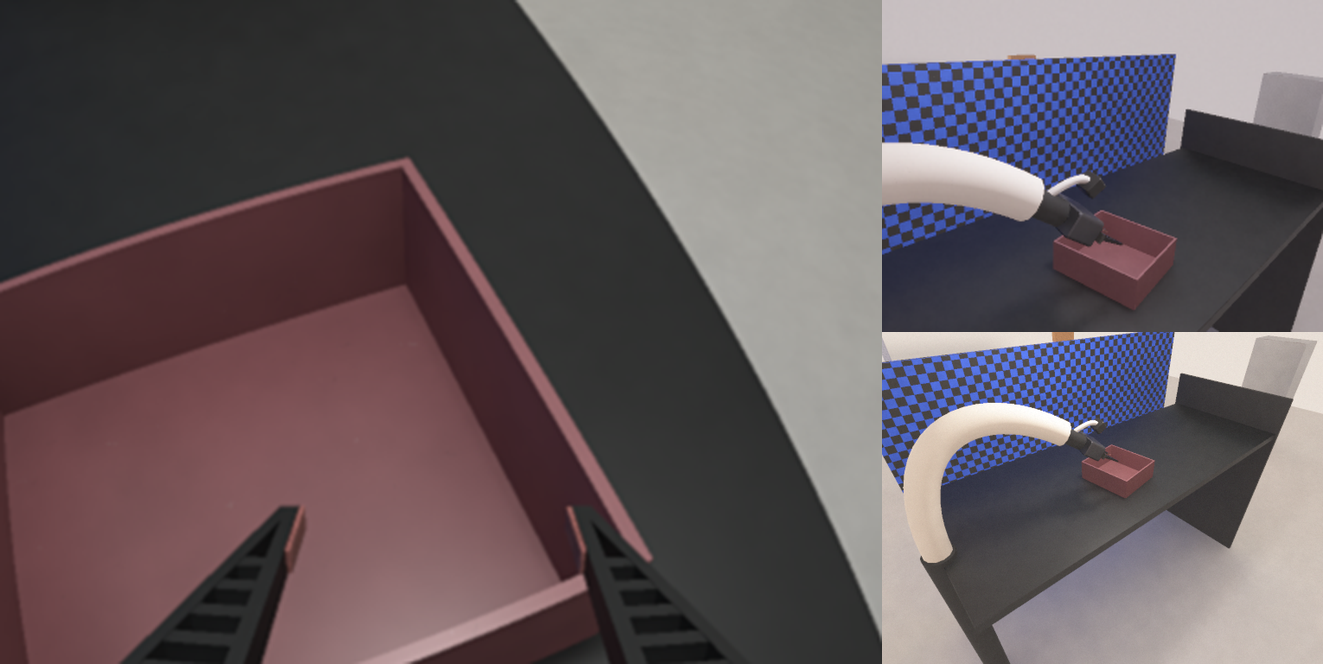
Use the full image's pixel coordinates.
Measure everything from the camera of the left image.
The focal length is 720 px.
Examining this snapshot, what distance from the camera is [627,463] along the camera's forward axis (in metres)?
0.292

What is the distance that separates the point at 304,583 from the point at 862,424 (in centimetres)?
145.0

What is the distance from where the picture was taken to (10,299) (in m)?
0.256

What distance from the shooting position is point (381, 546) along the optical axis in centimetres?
26.5

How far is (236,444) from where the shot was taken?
0.958ft

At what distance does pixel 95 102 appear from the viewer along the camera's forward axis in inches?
18.59

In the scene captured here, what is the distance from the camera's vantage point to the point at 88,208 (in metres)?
0.395

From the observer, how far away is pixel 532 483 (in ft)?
0.842

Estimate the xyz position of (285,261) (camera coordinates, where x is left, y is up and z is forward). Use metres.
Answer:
(0.067, 0.031, 0.308)

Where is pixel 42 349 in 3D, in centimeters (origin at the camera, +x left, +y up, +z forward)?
(17.2, -0.4, 28.2)

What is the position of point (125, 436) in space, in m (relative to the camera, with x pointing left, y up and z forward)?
(0.138, -0.044, 0.293)

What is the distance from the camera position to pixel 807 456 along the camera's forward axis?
1298 millimetres

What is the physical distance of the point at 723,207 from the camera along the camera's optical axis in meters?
1.768
